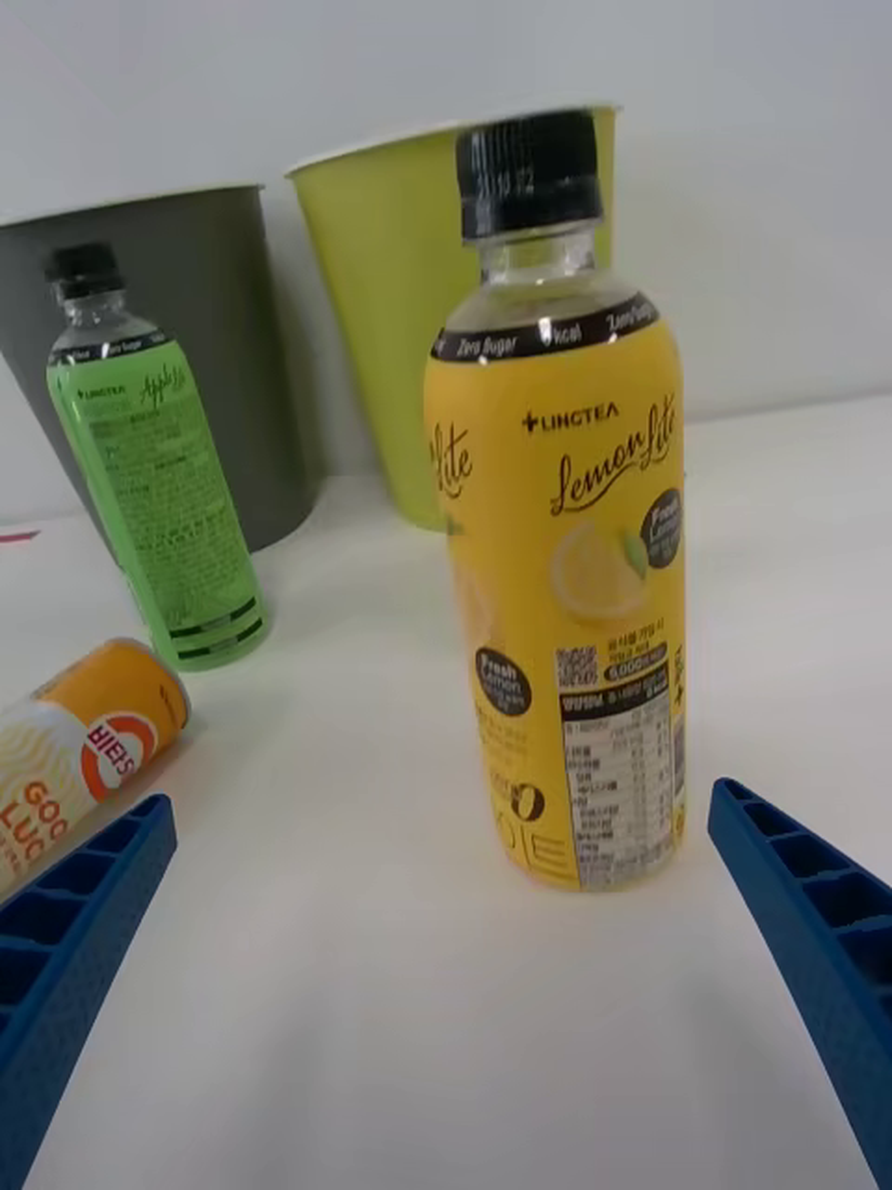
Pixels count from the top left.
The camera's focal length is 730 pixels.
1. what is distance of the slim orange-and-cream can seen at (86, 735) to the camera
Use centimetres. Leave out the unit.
28.1
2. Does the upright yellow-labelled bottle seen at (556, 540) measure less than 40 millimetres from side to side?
No.
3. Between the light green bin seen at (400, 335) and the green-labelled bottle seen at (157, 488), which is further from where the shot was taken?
light green bin
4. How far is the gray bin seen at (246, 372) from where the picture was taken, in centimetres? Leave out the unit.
47.6
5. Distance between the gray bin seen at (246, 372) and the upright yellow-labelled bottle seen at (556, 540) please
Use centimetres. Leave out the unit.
37.1
